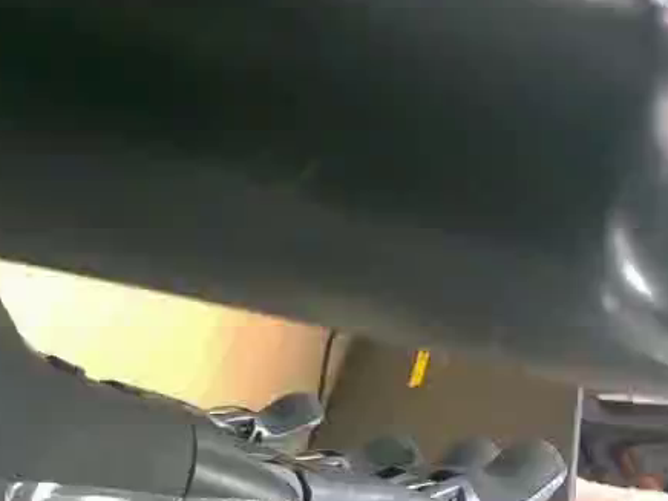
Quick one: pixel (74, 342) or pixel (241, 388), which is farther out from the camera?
pixel (241, 388)
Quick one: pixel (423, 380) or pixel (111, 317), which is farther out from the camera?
pixel (423, 380)
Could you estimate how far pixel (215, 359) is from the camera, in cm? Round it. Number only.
46
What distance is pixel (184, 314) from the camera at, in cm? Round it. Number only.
44
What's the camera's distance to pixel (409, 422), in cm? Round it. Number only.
47
